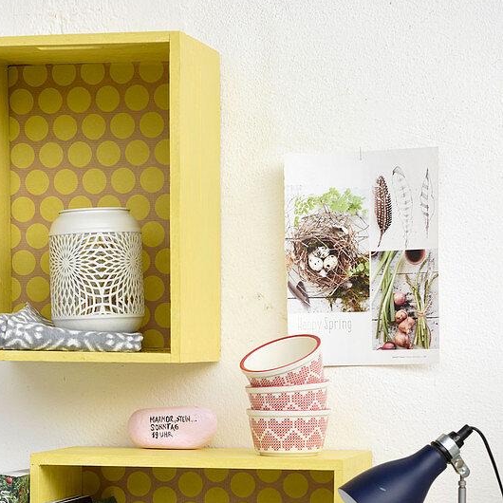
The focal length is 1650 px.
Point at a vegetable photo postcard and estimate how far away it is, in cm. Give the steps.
Pixel: (364, 254)
Endpoints: (358, 154), (375, 363)
Apparent span = sqrt((375 - 358)^2 + (363 - 154)^2) = 210 px
Physical span ≈ 26.7 cm
Depth = focal length * physical span / apparent span = 1650 * 26.7 / 210 = 209.8 cm
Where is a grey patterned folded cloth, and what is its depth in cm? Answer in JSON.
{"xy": [54, 337], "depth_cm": 204.2}
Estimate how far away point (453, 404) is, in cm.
209.7
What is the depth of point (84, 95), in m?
2.185
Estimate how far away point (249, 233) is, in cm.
215.1
